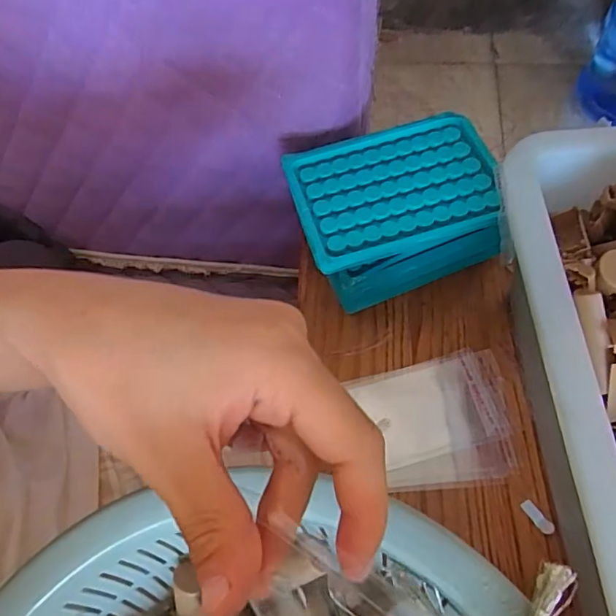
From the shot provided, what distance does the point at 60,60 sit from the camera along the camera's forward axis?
357 millimetres

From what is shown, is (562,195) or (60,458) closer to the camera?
(562,195)

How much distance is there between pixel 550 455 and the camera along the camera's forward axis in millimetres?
328

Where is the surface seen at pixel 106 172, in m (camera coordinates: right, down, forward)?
(-0.164, -0.110, 0.425)

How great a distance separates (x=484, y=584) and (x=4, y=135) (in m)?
0.453

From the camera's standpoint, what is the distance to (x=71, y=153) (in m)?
0.415

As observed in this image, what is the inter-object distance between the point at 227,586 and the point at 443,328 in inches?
10.94

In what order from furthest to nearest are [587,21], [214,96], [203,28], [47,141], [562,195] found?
[587,21], [47,141], [214,96], [203,28], [562,195]

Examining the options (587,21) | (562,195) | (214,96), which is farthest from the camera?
(587,21)

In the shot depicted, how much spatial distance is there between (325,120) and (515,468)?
26.6 centimetres

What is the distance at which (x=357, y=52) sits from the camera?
0.343m

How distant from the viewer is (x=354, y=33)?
33.2cm

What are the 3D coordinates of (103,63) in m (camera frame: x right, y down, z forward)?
(-0.139, -0.166, 0.355)

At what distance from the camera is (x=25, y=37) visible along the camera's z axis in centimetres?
34.5

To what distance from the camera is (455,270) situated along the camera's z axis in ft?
1.249

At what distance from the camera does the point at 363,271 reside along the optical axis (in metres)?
0.348

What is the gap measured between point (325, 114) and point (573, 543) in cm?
31.5

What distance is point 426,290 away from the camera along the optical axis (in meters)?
0.388

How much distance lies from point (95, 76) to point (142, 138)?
0.052m

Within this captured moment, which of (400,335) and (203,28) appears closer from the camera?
(203,28)

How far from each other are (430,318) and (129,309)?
10.57 inches

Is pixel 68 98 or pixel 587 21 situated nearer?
pixel 68 98

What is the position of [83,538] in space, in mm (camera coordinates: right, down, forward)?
(-102, 104, 236)
